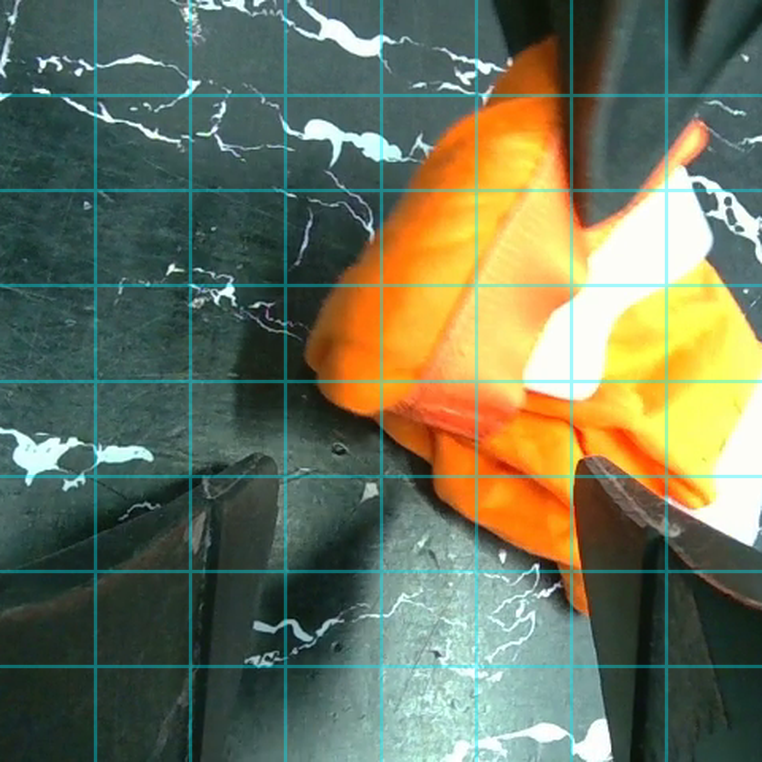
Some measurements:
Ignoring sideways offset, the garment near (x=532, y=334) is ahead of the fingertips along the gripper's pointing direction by 1.6 cm.
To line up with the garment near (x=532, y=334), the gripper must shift right.
